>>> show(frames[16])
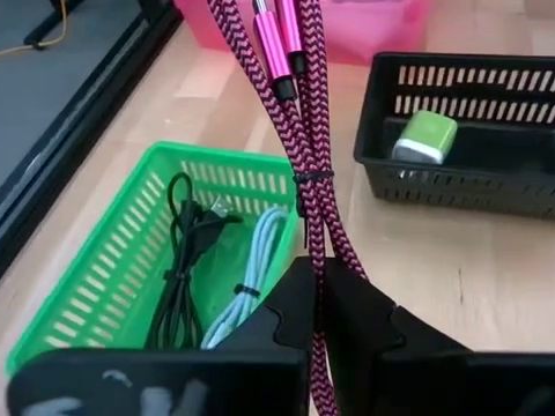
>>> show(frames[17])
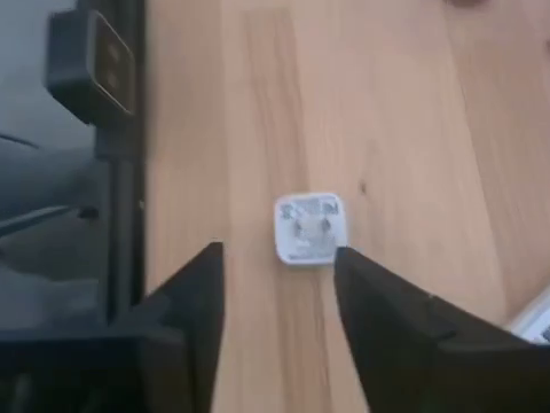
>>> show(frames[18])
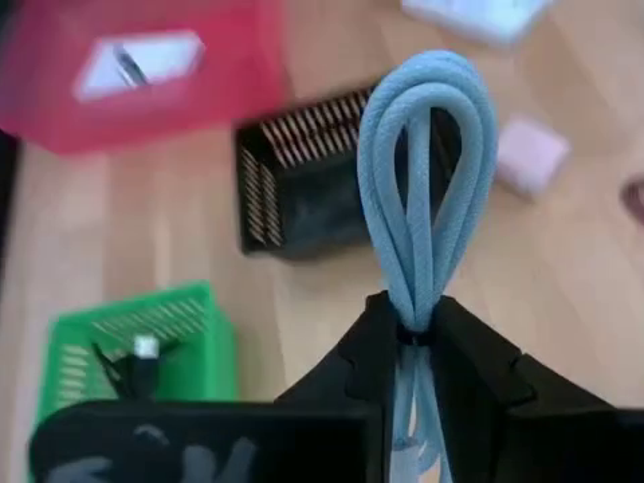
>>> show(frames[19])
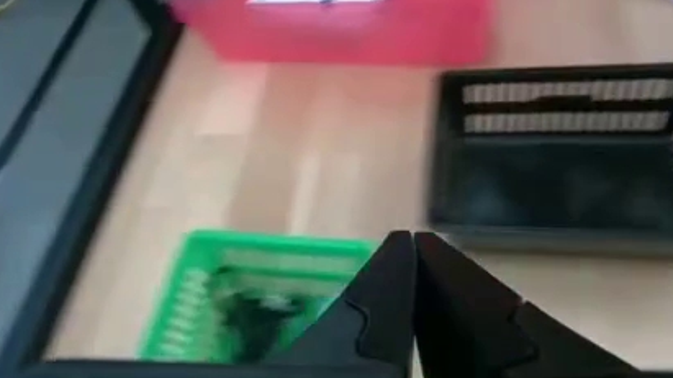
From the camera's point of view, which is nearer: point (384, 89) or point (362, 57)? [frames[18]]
Point (384, 89).
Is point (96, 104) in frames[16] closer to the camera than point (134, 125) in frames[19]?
Yes.
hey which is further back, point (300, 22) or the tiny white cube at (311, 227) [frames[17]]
Point (300, 22).
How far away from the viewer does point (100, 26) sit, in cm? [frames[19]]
Roughly 208.8 cm.
